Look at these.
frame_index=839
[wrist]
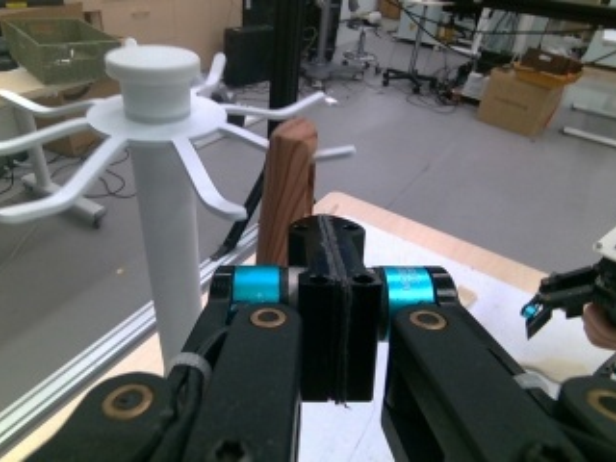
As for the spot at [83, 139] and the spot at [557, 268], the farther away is the spot at [83, 139].
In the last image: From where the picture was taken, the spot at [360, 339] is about 0.08 m away.
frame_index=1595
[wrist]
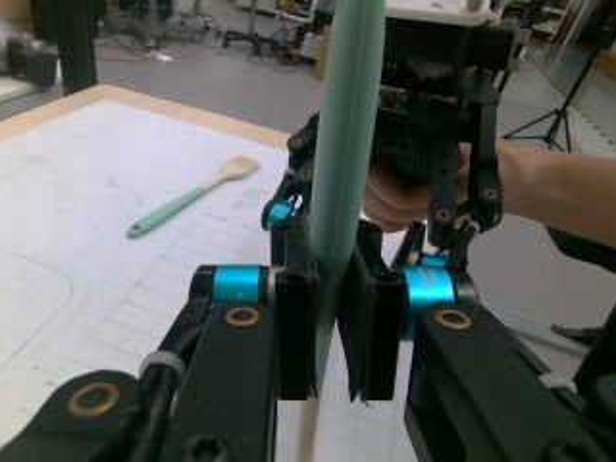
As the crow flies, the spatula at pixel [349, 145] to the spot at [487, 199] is 0.15 m.
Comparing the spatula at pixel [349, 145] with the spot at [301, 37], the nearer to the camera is the spatula at pixel [349, 145].
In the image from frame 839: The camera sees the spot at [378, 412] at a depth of 0.50 m.
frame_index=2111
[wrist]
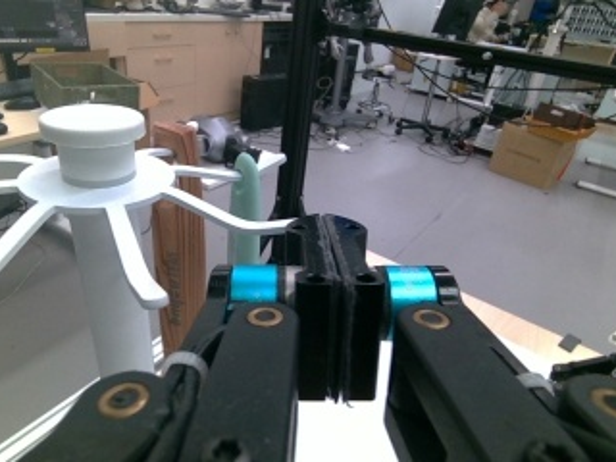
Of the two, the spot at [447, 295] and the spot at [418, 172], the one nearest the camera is the spot at [447, 295].
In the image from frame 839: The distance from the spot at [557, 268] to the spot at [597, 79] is 2.77 m.
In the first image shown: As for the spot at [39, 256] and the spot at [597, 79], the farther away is the spot at [597, 79].
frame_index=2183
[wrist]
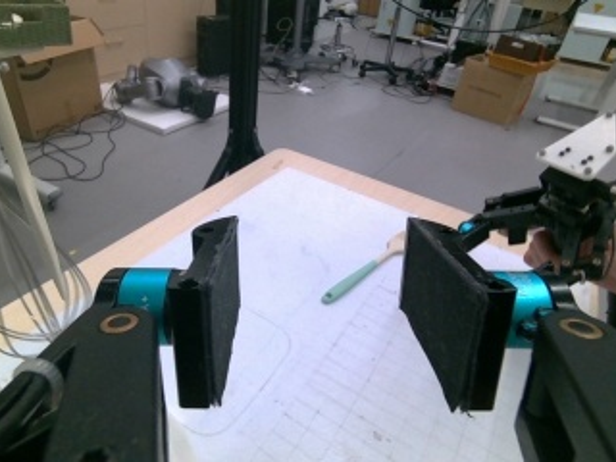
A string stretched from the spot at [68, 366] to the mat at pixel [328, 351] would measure 0.40 m.
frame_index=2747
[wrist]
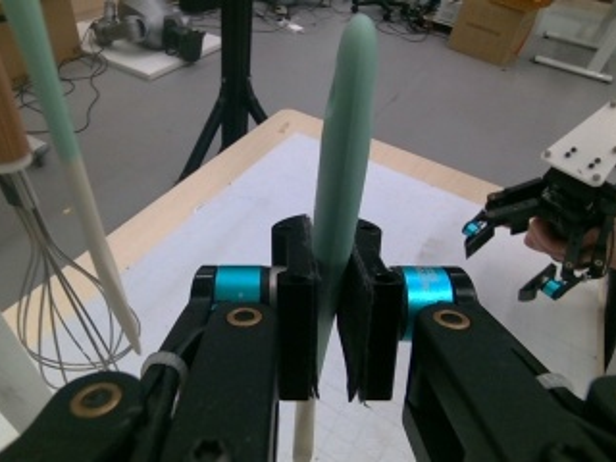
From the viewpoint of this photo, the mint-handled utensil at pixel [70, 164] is 0.12 m away.
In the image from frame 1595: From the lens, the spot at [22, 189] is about 0.39 m away.
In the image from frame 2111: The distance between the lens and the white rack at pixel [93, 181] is 0.10 m.
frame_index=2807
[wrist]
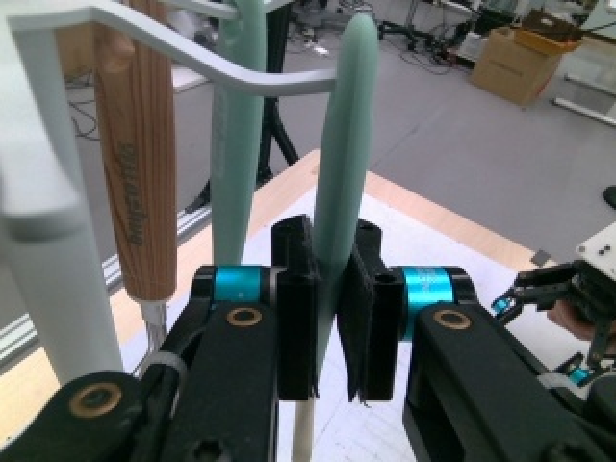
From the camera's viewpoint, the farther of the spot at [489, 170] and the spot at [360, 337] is the spot at [489, 170].
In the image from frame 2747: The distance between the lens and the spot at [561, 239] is 0.44 m.
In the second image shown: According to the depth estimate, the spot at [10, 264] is 0.31 m from the camera.
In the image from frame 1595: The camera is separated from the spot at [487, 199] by 0.21 m.
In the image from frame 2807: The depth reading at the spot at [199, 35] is 2.34 m.
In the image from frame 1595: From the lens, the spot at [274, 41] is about 3.48 m away.
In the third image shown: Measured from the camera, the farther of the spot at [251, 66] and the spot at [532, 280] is the spot at [251, 66].
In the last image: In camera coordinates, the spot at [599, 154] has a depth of 2.61 m.
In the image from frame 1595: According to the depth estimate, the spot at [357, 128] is 0.08 m from the camera.
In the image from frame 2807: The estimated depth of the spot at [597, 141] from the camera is 2.77 m.
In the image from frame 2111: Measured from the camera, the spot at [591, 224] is 2.65 m away.
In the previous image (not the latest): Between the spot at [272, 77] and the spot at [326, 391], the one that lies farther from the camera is the spot at [272, 77].
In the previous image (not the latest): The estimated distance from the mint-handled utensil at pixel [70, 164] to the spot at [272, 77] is 2.42 m.
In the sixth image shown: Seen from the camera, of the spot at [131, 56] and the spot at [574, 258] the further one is the spot at [574, 258].
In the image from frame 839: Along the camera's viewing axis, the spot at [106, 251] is 1.60 m out.
